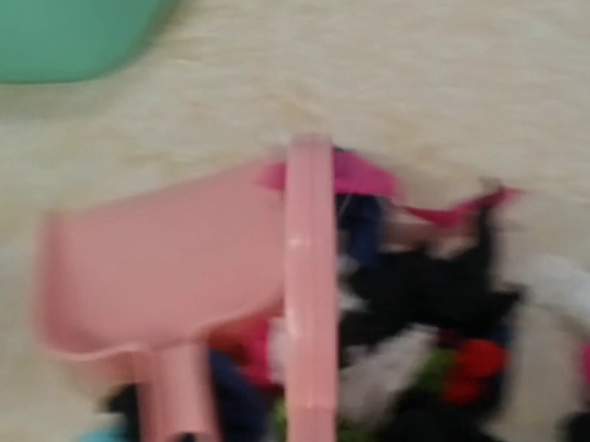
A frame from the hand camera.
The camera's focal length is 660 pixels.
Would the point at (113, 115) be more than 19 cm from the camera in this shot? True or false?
true
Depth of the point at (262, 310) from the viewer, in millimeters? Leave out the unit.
297
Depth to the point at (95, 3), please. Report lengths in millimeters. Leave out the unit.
419
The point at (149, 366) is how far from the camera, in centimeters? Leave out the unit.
28.6
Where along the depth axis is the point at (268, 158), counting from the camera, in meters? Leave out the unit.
0.394
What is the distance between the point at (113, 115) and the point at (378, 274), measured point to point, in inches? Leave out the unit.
9.3
